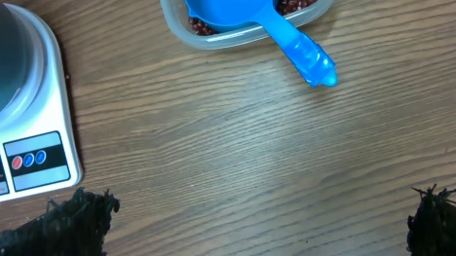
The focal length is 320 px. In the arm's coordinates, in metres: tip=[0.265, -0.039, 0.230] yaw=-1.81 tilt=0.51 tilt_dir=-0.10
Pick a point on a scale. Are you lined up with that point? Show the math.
Scale: at (17, 158)
Going straight down, the gripper lands at: (283, 145)
Gap right in the picture ≈ -0.291 m
Gap up in the picture ≈ -0.017 m
Picture right, in the arm's axes = (cos(yaw), sin(yaw)) = (cos(-1.81), sin(-1.81)) = (-0.237, -0.972)
Picture up, in the arm's axes = (-sin(yaw), cos(yaw)) = (0.972, -0.237)
Move = gap right × picture right + gap up × picture up = -0.291 × (-0.237, -0.972) + (-0.017) × (0.972, -0.237) = (0.052, 0.287) m
New position = tip + move = (0.265, -0.039) + (0.052, 0.287) = (0.317, 0.248) m
Length of the move = √(0.052² + 0.287²) = 0.292 m
Lined up (within 0.02 m)? 0.292 ≥ 0.02, so no
